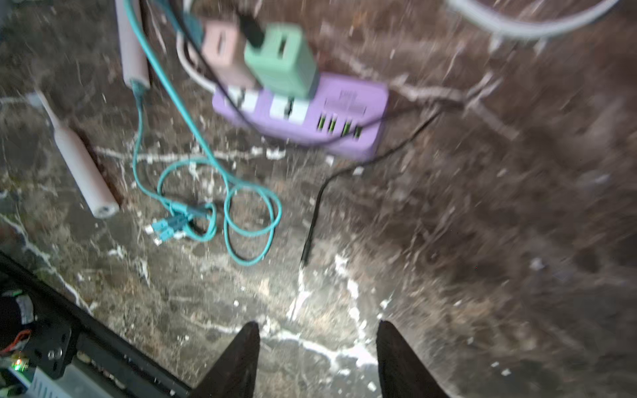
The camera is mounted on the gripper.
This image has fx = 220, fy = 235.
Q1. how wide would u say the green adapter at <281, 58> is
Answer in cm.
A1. approx. 4.5 cm

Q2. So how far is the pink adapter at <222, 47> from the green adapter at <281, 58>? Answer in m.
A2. approx. 0.047 m

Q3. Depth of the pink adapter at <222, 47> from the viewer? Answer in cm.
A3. approx. 15.8 cm

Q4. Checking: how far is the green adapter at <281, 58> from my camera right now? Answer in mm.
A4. approx. 148 mm

